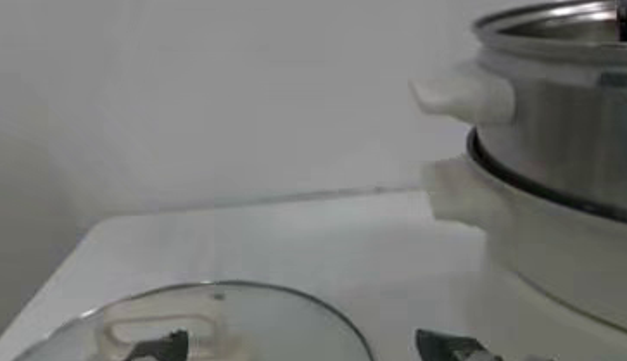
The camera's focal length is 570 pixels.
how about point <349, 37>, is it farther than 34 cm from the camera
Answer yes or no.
Yes.
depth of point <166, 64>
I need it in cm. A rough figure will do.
65
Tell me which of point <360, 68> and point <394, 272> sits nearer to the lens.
point <394, 272>
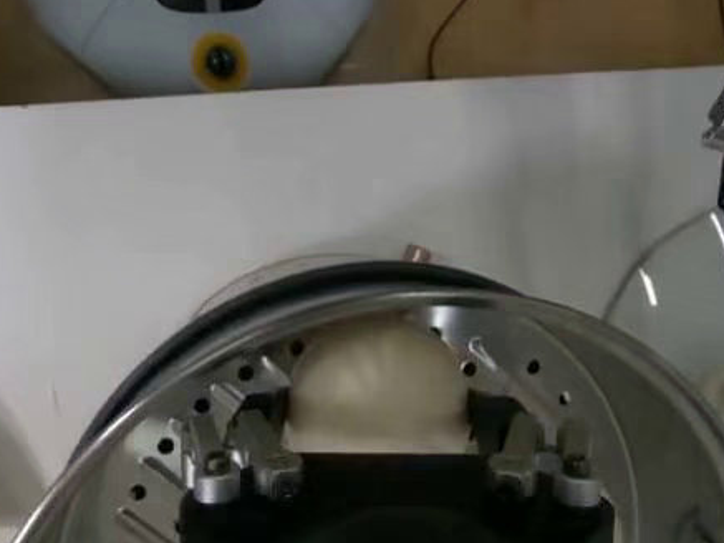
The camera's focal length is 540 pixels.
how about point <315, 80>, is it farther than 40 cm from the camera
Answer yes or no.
Yes.
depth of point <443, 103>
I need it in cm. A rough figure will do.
39
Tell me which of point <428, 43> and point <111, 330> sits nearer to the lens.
point <111, 330>
